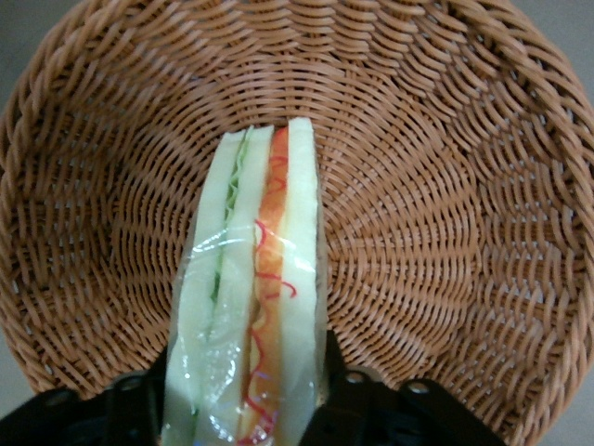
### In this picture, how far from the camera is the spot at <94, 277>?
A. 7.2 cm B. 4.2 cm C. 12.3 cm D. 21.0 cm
D

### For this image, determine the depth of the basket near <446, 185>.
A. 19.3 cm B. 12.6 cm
A

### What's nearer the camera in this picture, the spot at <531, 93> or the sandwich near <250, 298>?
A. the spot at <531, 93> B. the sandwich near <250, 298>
B

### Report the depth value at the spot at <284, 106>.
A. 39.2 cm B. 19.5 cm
B

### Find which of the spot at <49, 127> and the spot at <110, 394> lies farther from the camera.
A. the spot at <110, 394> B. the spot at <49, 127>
B

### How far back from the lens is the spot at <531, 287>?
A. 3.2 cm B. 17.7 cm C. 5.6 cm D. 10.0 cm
B

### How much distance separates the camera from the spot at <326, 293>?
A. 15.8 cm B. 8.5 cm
A

